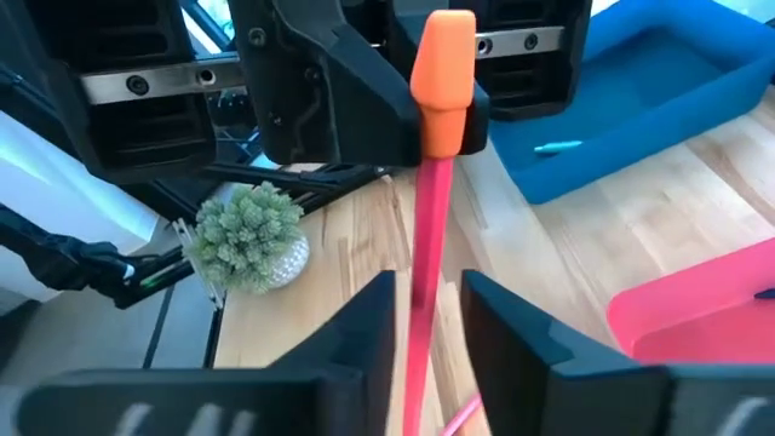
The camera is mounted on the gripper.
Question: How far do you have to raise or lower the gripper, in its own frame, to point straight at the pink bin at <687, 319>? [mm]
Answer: 131 mm down.

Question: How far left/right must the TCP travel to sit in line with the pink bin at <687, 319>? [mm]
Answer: 226 mm right.

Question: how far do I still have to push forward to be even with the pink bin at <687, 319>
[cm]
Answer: 17.2 cm.

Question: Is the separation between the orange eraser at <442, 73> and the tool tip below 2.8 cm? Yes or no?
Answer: No.

